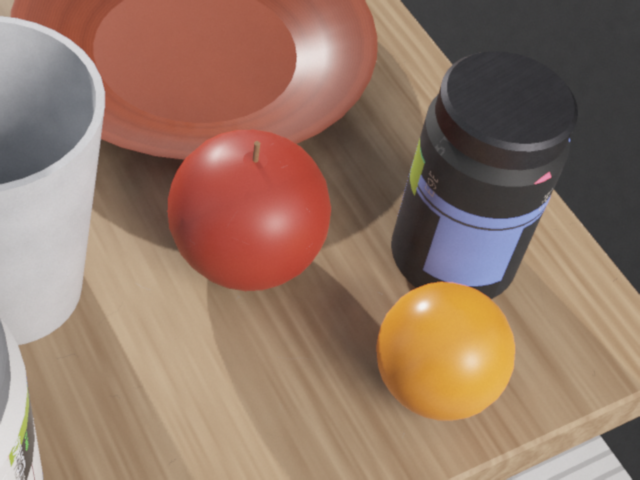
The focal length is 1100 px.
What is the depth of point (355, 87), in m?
0.554
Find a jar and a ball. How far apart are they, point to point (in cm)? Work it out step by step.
Jar: pixel (483, 172), depth ≈ 43.2 cm
Ball: pixel (445, 351), depth ≈ 42.5 cm
Offset in the image plane ≈ 7.2 cm
Depth offset = 43.2 - 42.5 = 0.7 cm
Total distance = √(offset in the image plane² + depth offset²) = √(7.2² + 0.7²) = 7.2 cm
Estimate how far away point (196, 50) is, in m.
0.580
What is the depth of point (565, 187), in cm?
116.1
